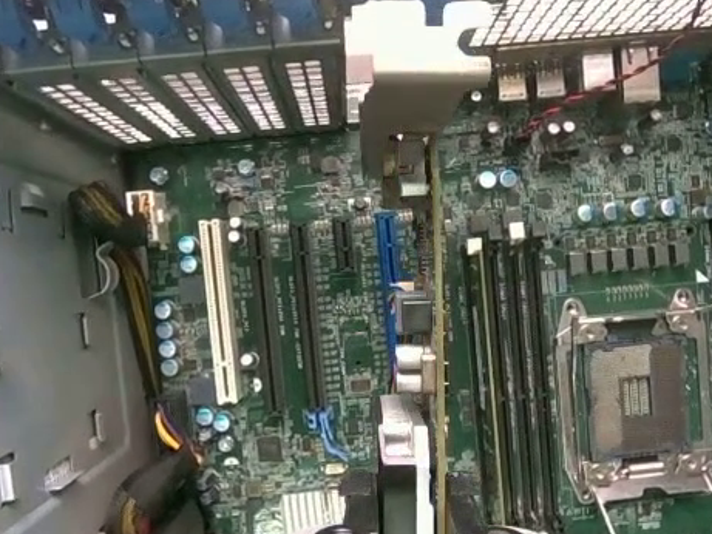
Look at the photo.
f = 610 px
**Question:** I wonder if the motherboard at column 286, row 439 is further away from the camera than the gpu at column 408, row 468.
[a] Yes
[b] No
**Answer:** a

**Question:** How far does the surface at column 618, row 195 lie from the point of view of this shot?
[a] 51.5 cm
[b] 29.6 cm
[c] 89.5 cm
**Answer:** b

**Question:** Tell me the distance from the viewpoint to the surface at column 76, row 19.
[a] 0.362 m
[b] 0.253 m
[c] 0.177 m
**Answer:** c

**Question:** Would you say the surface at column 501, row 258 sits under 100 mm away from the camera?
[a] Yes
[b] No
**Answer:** b

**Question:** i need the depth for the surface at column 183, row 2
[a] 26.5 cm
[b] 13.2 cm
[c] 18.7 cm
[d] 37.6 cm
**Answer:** c

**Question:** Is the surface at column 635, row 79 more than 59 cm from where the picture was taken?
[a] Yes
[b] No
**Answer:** b

